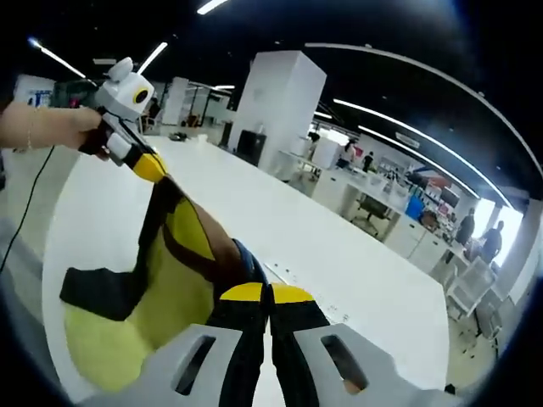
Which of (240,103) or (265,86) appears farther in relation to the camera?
(240,103)

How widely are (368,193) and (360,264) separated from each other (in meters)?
1.644

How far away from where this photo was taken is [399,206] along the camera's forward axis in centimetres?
179.2

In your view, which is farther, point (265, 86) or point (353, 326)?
point (265, 86)

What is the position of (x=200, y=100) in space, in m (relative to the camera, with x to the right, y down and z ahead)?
(-2.621, -4.039, 5.830)

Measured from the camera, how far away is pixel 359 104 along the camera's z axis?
404.4 centimetres

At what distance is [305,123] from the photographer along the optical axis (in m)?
3.137

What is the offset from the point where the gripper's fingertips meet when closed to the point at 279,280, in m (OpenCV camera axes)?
(0.017, 0.133, 0.287)

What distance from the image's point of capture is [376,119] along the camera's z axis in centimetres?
479.2

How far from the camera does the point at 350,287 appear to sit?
44.4cm

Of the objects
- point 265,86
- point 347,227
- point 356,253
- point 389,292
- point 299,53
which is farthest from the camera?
point 265,86

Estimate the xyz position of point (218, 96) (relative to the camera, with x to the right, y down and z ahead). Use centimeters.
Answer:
(-185.0, -403.8, 569.3)

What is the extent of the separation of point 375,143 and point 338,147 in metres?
5.125

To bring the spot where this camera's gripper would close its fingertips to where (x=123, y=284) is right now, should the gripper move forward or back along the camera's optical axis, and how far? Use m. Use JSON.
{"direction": "forward", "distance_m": 0.105}

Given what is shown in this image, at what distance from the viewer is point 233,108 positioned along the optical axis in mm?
3289

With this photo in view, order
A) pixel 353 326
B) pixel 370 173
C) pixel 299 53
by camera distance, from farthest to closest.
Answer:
pixel 299 53
pixel 370 173
pixel 353 326

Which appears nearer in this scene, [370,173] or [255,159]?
[370,173]

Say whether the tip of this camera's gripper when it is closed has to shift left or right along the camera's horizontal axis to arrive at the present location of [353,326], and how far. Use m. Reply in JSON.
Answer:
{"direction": "right", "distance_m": 0.190}

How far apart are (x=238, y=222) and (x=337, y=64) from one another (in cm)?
353.1

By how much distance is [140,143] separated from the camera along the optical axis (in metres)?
0.186

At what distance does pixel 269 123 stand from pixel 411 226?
2.524 meters

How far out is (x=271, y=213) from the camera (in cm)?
71.6

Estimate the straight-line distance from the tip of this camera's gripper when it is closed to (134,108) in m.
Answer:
0.276

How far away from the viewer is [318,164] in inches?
93.17

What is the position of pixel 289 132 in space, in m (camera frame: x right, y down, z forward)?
(0.381, -1.244, 2.954)

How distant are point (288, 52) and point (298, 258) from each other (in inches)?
126.45

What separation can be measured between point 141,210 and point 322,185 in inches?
85.11
